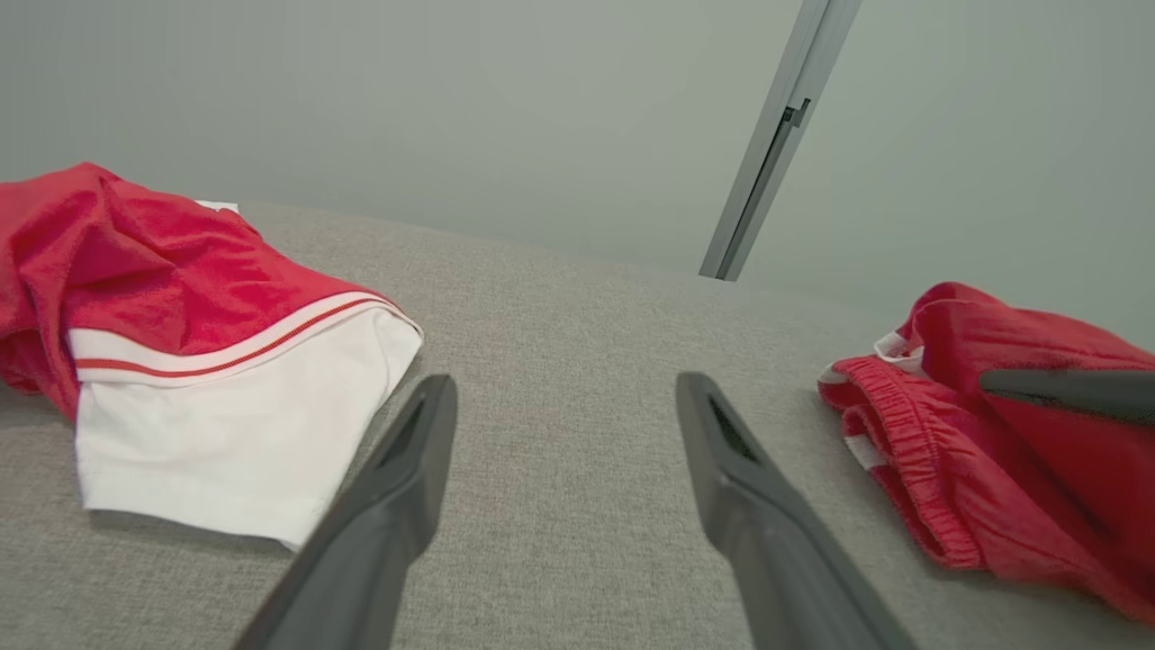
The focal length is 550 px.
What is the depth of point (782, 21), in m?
0.621
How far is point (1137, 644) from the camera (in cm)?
23.0
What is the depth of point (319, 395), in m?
0.221
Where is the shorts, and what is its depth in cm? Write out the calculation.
Position in the image: (1039, 484)
Edge pixels: (1006, 579), (1086, 324)
Apparent size = √((1086 - 1006)² + (579 - 324)²) = 267 px
Physical size ≈ 11.6 cm
Depth = focal length × physical size / apparent size = 550 × 11.6 / 267 = 23.9 cm
